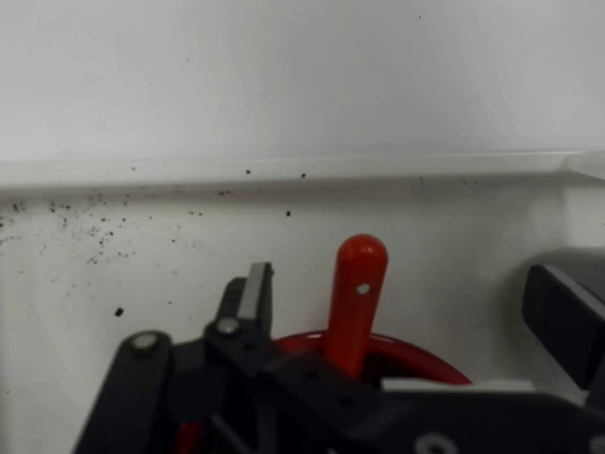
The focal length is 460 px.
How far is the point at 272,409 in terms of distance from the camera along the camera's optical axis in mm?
95

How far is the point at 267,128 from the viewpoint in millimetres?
240

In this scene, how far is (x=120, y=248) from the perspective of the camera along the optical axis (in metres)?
0.235

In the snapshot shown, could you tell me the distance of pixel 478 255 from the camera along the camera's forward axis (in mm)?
243

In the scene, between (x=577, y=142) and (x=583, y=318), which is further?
(x=577, y=142)

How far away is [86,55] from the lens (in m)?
0.235

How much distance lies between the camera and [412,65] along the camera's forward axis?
0.789ft

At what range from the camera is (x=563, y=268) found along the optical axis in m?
0.216

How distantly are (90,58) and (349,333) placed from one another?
0.611 feet

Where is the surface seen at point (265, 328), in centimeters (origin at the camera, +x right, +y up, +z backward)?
(-1.0, -2.8, -12.8)

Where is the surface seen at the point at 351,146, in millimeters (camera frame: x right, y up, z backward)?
(26, 42, -241)

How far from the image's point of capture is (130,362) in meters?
0.101

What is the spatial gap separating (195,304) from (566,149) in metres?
0.212

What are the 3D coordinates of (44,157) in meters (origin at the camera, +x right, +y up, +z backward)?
(-0.131, 0.035, -0.237)

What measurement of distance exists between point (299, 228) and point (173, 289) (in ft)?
0.235

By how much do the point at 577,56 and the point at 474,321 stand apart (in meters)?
0.151

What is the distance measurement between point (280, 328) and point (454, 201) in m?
0.113

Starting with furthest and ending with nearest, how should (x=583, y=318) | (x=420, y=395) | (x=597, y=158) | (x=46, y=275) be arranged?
1. (x=46, y=275)
2. (x=597, y=158)
3. (x=583, y=318)
4. (x=420, y=395)

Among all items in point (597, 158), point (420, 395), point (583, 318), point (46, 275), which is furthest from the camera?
point (46, 275)

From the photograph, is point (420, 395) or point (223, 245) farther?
point (223, 245)

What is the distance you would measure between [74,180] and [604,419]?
8.37 inches

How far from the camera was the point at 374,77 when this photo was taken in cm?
24.0

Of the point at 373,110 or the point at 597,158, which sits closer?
the point at 597,158
